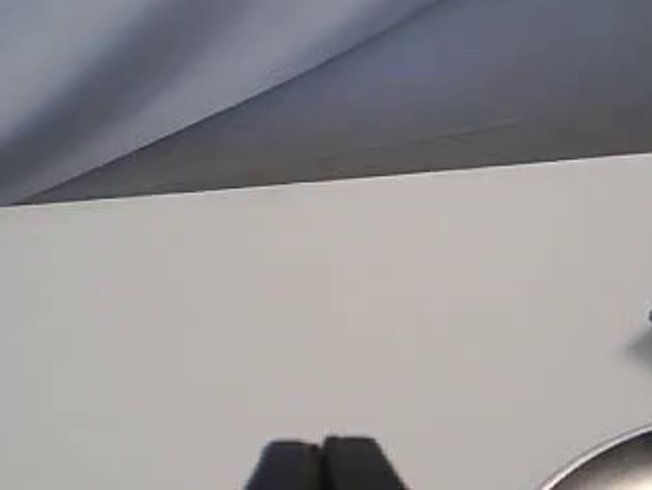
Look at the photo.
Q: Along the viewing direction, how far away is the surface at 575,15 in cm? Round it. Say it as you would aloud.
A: one hundred nine centimetres
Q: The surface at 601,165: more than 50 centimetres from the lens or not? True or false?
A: true
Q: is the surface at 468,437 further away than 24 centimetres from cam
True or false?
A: true
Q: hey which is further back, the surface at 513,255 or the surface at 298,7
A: the surface at 298,7
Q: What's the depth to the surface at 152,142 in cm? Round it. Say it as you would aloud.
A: one hundred ten centimetres
